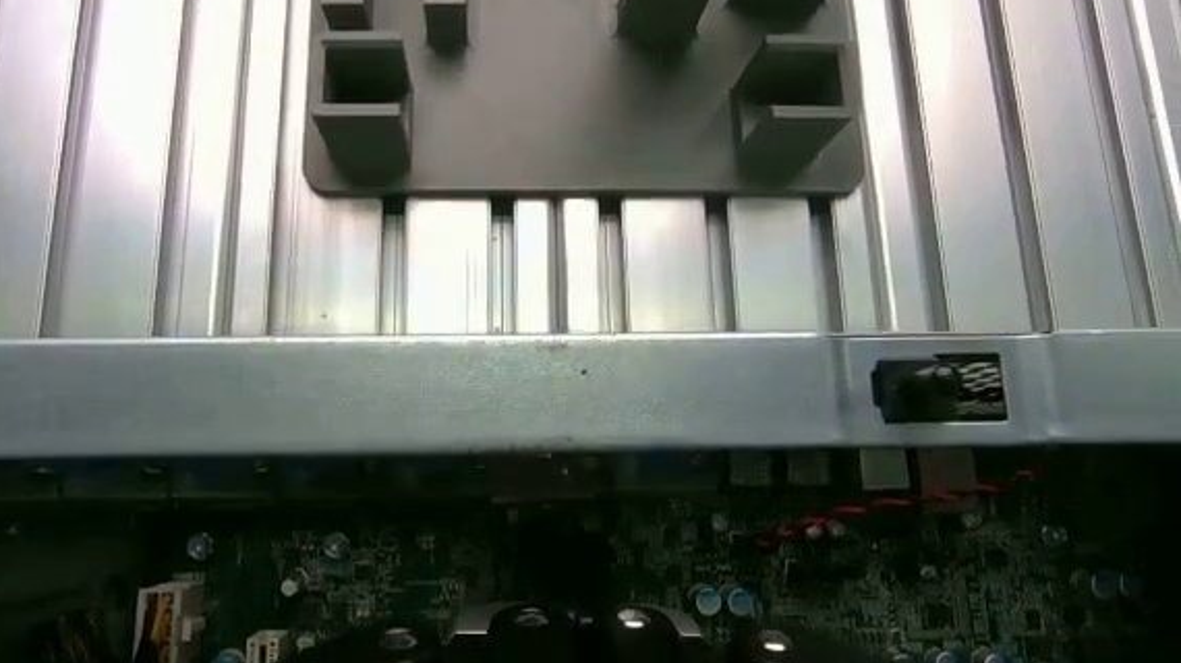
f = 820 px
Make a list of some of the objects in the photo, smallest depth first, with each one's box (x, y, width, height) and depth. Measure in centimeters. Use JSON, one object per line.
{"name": "blue plastic part", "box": [690, 584, 33, 33], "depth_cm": 24.4}
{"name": "blue plastic part", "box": [725, 586, 31, 33], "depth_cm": 24.6}
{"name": "blue plastic part", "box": [1090, 570, 31, 31], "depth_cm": 25.4}

